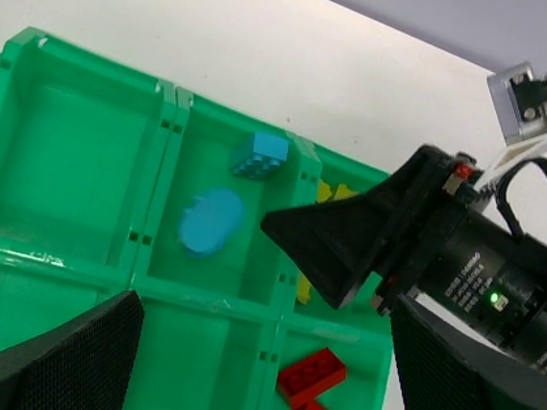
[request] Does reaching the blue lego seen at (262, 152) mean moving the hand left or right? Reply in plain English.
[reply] Relative to the gripper, the blue lego seen at (262, 152) is on the left.
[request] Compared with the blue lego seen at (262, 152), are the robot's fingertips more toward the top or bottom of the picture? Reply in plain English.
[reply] The robot's fingertips are closer to the bottom edge than the blue lego seen at (262, 152).
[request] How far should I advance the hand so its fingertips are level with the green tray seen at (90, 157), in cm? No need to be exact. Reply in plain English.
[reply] The along-axis distance from the fingertips to the green tray seen at (90, 157) works out to 25 centimeters.
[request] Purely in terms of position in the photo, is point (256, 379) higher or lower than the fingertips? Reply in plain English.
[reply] Point (256, 379) is lower in the photo.
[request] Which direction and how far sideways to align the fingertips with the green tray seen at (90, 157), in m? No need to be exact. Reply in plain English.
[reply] The TCP must translate sideways to align with the green tray seen at (90, 157), by 0.16 meters left.
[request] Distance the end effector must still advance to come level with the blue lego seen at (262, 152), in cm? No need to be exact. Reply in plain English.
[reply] The axial distance from the jaws to the blue lego seen at (262, 152) is 25 centimeters.
